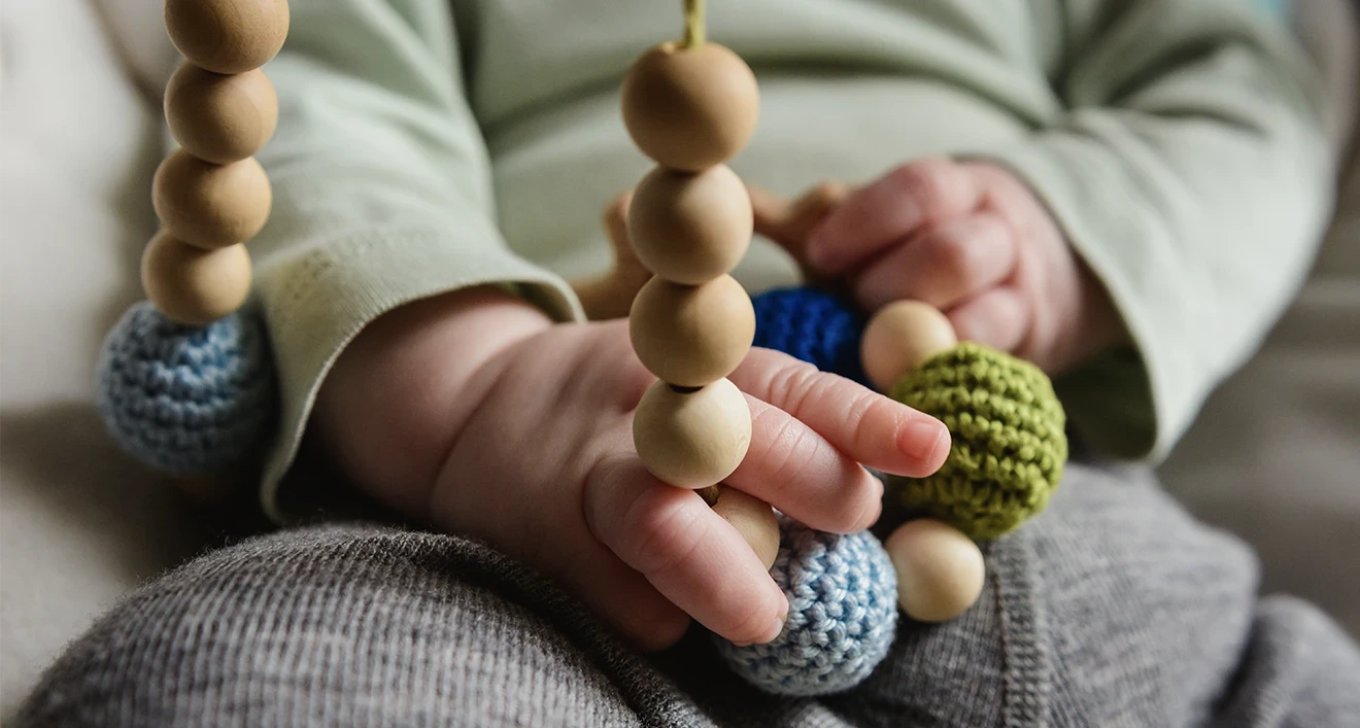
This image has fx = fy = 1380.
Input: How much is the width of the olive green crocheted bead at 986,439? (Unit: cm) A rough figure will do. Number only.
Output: 3
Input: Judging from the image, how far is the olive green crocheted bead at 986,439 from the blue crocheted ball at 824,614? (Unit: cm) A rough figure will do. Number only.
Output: 4
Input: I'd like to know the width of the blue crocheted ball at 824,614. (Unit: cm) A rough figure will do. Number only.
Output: 3
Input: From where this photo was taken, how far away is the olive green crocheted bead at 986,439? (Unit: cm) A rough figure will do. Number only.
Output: 23
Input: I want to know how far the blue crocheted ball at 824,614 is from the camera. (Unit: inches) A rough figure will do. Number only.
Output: 8
